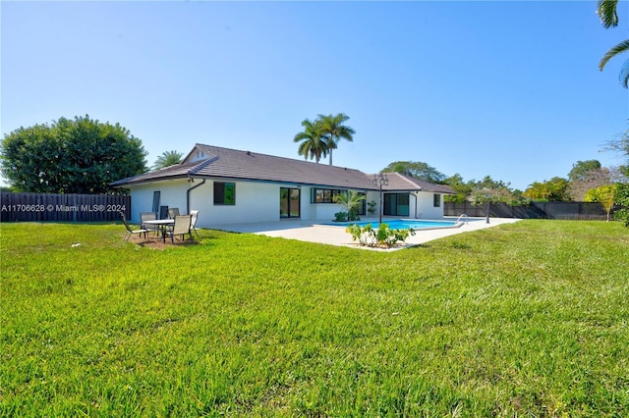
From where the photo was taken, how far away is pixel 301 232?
1324cm

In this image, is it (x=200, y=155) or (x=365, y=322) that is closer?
(x=365, y=322)

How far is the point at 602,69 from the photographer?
12.3 metres

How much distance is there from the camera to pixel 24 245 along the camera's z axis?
827 centimetres

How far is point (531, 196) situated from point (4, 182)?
5315 centimetres

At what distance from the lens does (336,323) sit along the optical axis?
339cm

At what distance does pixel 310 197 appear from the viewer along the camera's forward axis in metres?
21.4

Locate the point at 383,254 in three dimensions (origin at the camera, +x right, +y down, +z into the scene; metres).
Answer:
(1.85, 1.22, 7.64)

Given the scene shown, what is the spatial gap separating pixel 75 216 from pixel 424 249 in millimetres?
22672

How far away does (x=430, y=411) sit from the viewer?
6.72 ft

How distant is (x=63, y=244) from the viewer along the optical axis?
28.0 ft

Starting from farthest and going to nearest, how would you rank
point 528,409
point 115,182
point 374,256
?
point 115,182, point 374,256, point 528,409

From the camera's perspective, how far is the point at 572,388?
2.30 metres

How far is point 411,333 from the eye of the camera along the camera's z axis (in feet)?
10.5

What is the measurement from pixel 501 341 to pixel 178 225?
8.71 meters

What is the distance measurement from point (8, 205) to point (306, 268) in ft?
74.4

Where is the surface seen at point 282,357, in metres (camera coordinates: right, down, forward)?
(-0.30, 1.40, 2.69)

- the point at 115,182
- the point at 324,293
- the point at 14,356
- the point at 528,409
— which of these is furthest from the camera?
the point at 115,182

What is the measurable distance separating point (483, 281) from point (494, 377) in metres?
3.13

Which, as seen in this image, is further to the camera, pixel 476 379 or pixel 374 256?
pixel 374 256

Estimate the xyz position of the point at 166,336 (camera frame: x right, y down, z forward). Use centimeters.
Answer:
(-158, 136, 305)

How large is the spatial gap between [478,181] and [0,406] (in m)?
51.6

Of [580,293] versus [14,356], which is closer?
[14,356]
